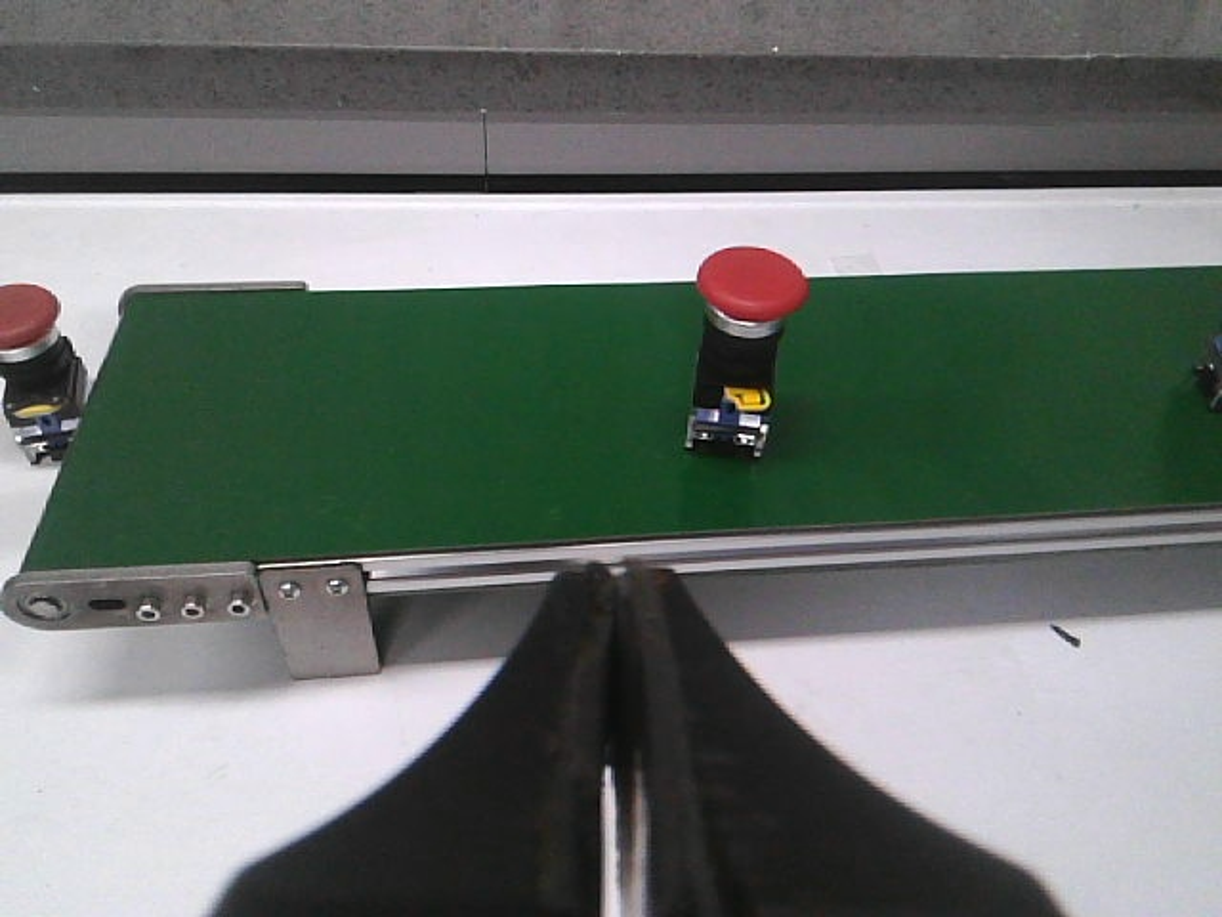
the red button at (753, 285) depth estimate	0.321 m.
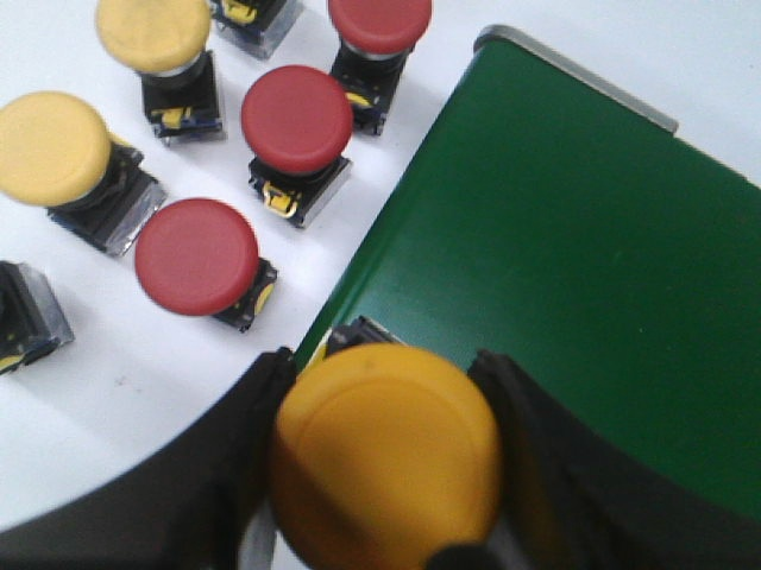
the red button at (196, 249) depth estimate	0.184 m.
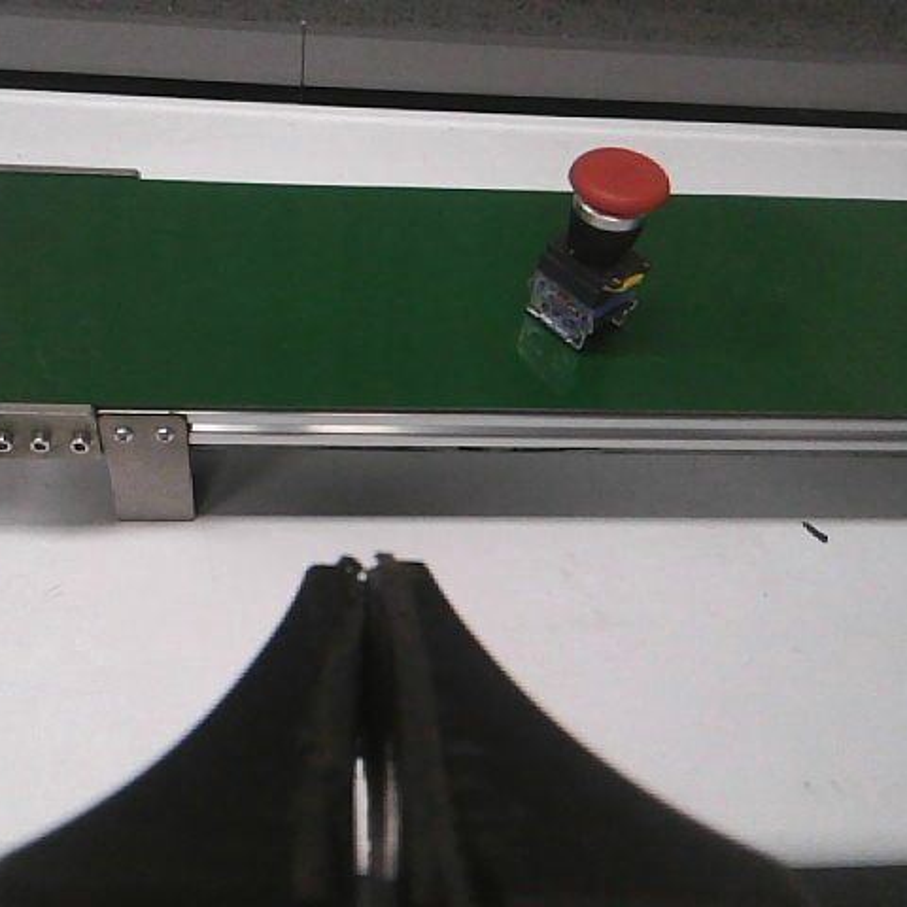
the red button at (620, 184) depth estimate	0.350 m.
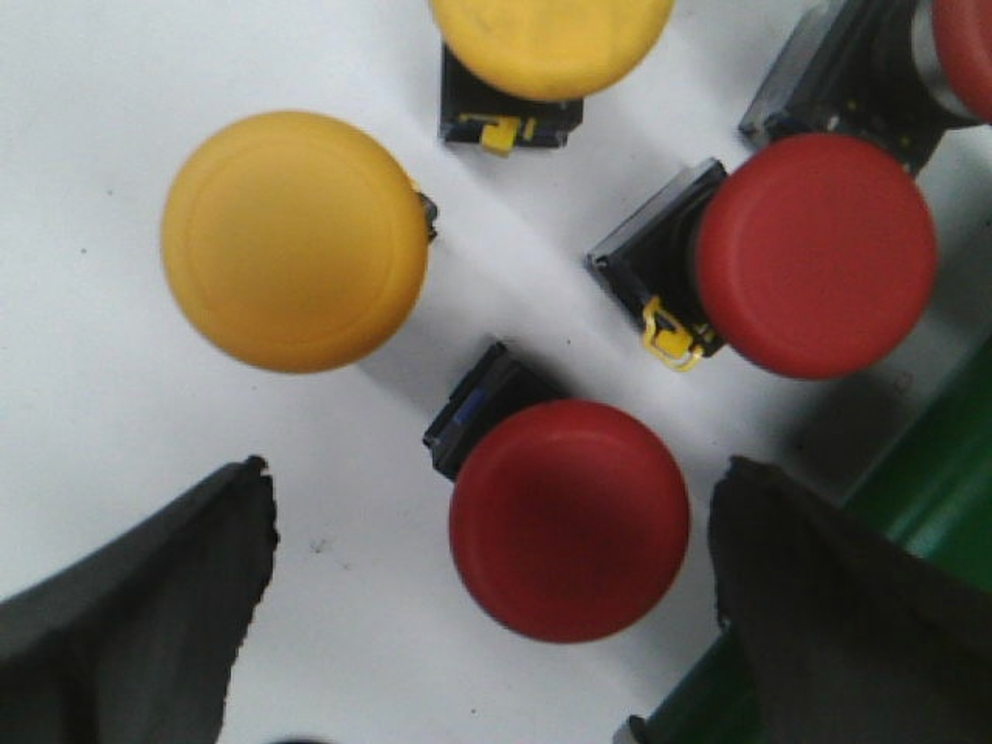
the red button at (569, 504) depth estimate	0.117 m.
